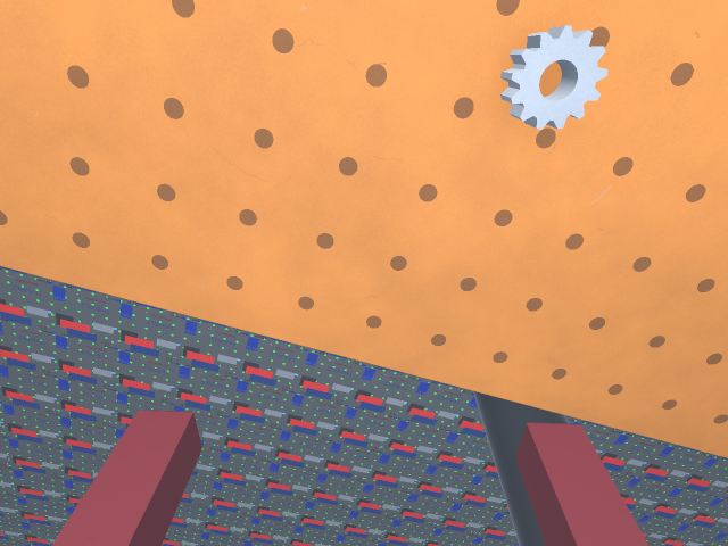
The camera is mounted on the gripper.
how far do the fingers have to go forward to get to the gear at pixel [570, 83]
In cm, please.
9.2
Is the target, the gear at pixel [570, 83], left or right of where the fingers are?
right
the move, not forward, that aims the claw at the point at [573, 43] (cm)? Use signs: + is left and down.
-7.1, -8.7
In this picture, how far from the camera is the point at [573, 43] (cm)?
13.6
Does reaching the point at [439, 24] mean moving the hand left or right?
right
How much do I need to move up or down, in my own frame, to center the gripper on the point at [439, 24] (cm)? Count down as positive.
-9.4
